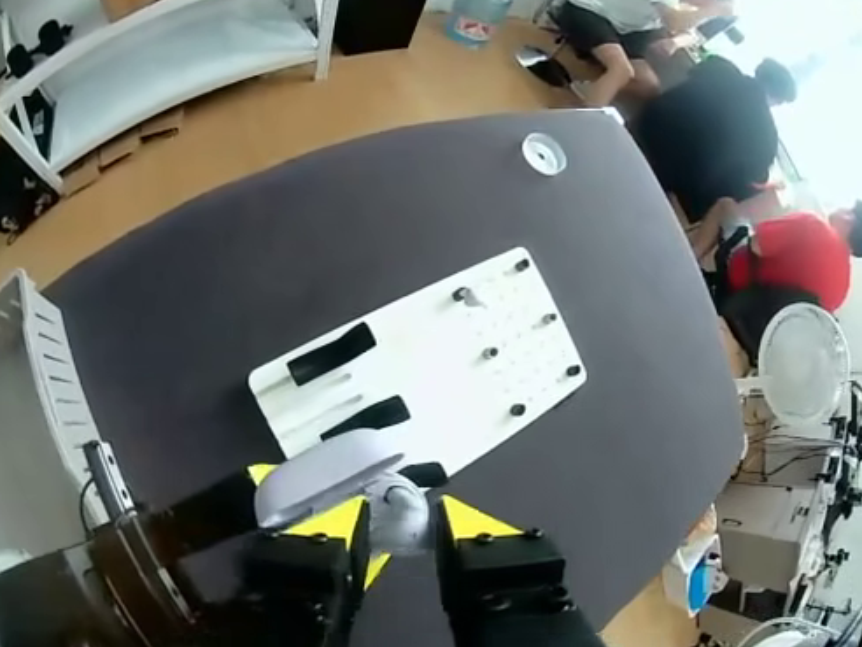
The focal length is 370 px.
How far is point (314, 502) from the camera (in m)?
0.095
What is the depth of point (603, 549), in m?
0.368
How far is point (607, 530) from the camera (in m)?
0.371
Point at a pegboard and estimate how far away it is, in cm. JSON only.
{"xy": [468, 397], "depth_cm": 32.9}
